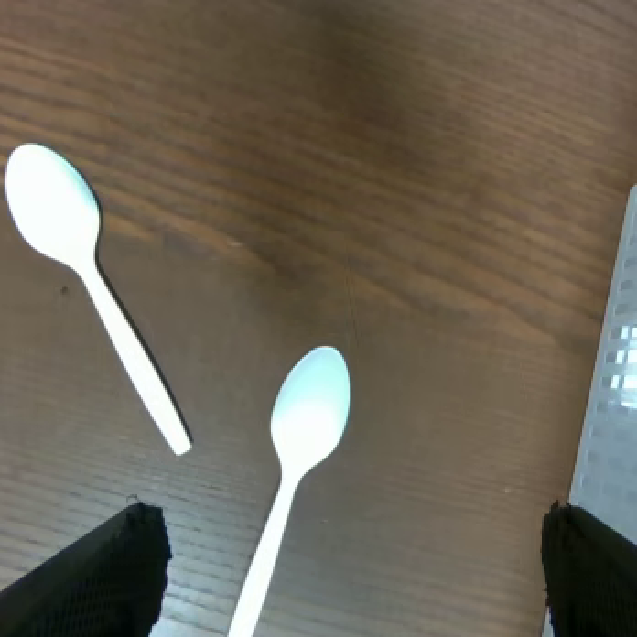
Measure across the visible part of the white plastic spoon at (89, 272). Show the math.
True size ≈ 16.8 cm
Endpoints: (20, 147), (187, 448)
Size in pixels = sqrt((187 - 20)^2 + (448 - 147)^2) = 344 px
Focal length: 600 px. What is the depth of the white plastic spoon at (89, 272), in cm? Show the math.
Distance = focal length * true size / size in pixels = 600 * 16.8 / 344 = 29.3 cm
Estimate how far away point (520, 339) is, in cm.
32.9
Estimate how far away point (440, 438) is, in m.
0.32
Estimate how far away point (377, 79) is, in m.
0.33
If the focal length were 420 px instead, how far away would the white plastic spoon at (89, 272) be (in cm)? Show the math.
Distance = focal length * true size / size in pixels = 420 * 16.8 / 344 = 20.5 cm
